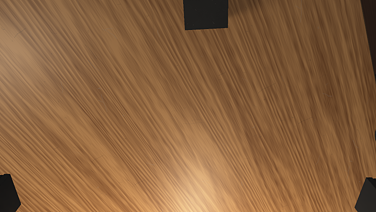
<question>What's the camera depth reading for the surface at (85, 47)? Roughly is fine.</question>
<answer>~382 mm.</answer>
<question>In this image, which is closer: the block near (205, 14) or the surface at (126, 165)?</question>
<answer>The block near (205, 14).</answer>
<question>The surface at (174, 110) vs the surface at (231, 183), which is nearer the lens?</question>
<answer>The surface at (174, 110).</answer>
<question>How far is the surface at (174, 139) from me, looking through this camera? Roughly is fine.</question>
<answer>~457 mm.</answer>
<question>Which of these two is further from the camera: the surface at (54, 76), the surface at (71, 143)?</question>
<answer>The surface at (71, 143).</answer>
